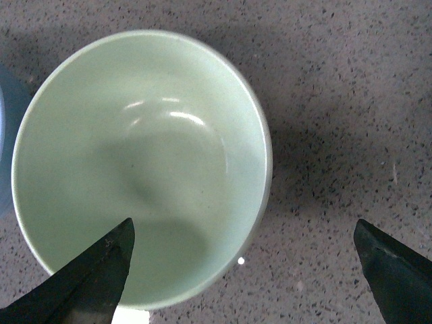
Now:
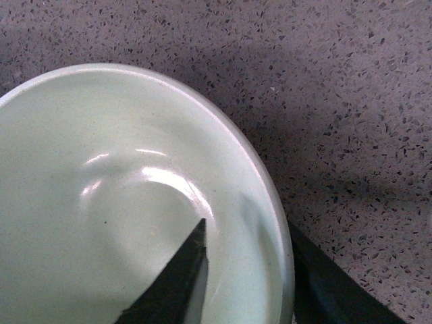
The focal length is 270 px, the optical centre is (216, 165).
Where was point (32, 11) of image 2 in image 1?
[63, 11]
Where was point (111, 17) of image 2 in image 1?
[128, 12]
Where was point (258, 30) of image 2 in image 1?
[242, 14]
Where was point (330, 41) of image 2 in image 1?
[295, 18]
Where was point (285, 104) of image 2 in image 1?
[265, 65]
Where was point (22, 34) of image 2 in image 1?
[57, 30]
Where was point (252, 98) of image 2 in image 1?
[240, 63]
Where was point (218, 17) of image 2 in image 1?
[211, 7]
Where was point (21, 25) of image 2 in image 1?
[56, 23]
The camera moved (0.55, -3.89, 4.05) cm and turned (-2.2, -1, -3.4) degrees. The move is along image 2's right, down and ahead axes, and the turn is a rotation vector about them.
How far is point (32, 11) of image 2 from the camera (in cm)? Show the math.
Match in image 1: (63, 11)
Lens distortion: small
Corrected for the turn = (63, 11) rotated by (2.2, 1, 3.4) degrees = (75, -10)
Disparity in x = 75 - 32 = 43 px
Pixels from centre = 75 - 216 = -141 px
Depth = (focal length × move right - pixels from centre × move ahead) / disparity = (270 × 0.55 - (-141) × 4.05) / 43 = (148.5 - (-571.05)) / 43 = 719.55 / 43 = 16.7 cm
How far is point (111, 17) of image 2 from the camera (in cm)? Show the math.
Match in image 1: (128, 12)
Lens distortion: small
Corrected for the turn = (128, 12) rotated by (2.2, 1, 3.4) degrees = (141, -6)
Disparity in x = 141 - 111 = 30 px
Pixels from centre = 141 - 216 = -75 px
Depth = (focal length × move right - pixels from centre × move ahead) / disparity = (270 × 0.55 - (-75) × 4.05) / 30 = (148.5 - (-303.75)) / 30 = 452.25 / 30 = 15.1 cm
